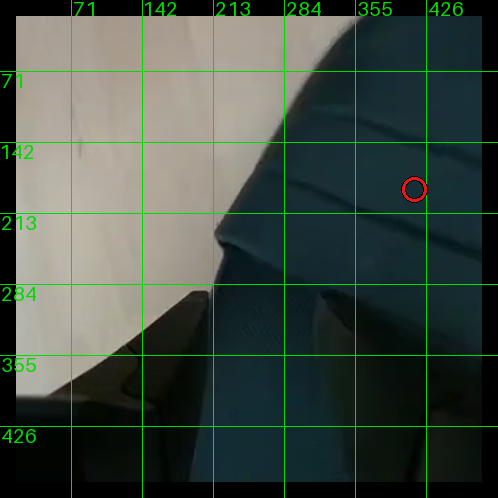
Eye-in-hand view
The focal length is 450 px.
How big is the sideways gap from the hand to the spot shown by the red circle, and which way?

2 inches to the right

